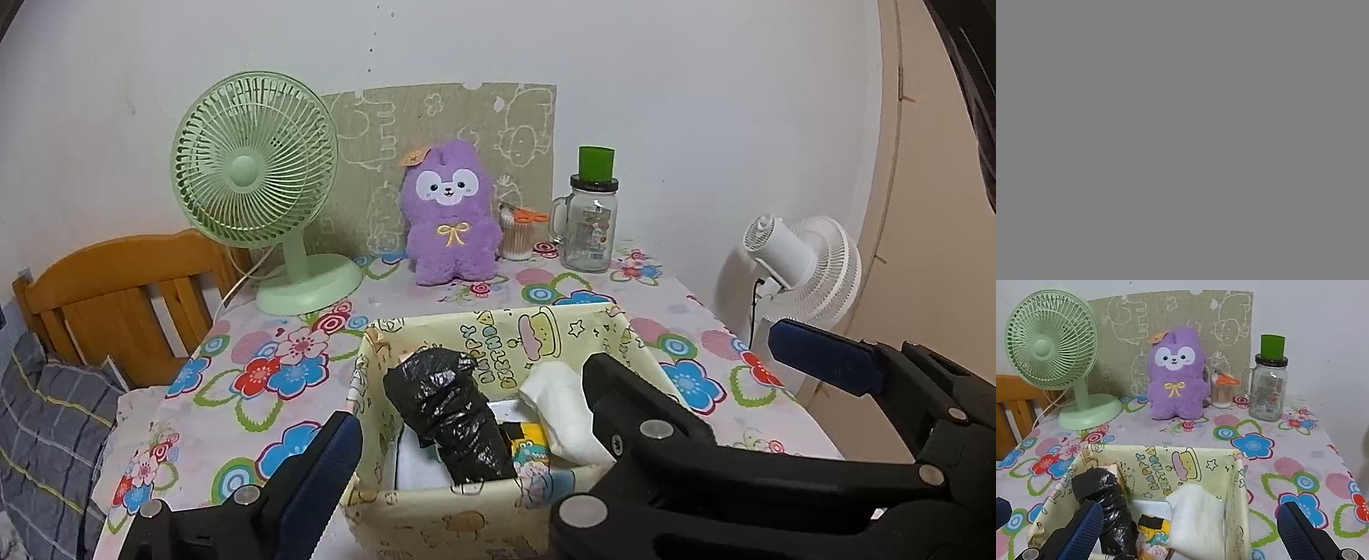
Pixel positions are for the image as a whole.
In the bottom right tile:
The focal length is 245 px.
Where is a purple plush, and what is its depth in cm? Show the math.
Pixel: (1178, 376)
Edges: (1148, 374), (1203, 373)
Size in the image = sqrt((1203 - 1148)^2 + (374 - 373)^2) = 55 px
Actual size ≈ 12.6 cm
Depth = focal length * actual size / size in the image = 245 * 12.6 / 55 = 56.1 cm
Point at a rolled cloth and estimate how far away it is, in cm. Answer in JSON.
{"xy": [1198, 526], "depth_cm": 24.3}
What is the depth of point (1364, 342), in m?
0.53
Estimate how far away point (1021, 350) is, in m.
0.39
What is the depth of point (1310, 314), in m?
0.52
